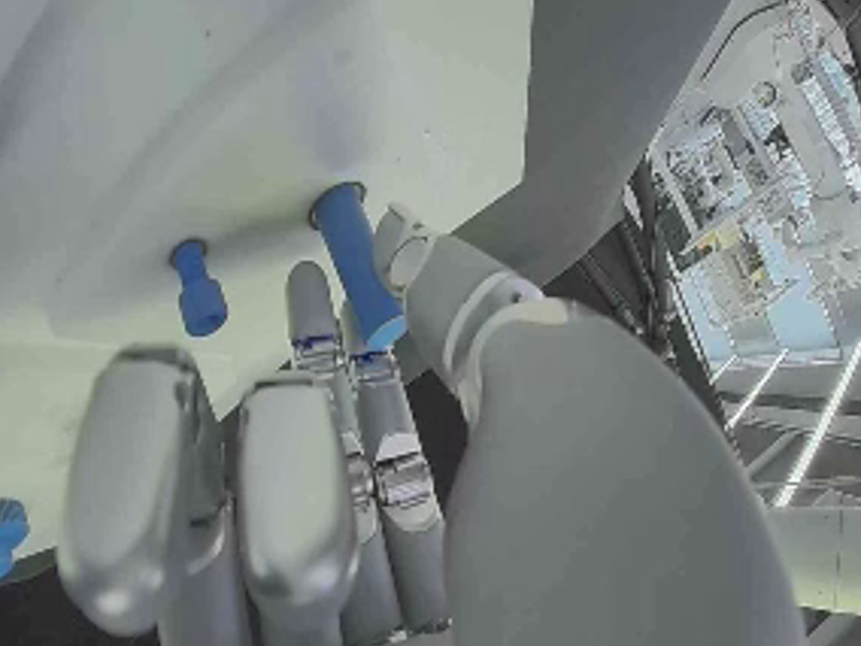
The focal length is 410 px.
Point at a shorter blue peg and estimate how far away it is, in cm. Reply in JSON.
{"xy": [198, 283], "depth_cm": 9.7}
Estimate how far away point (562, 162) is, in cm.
24.9
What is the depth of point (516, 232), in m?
0.317
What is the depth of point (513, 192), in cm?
24.4
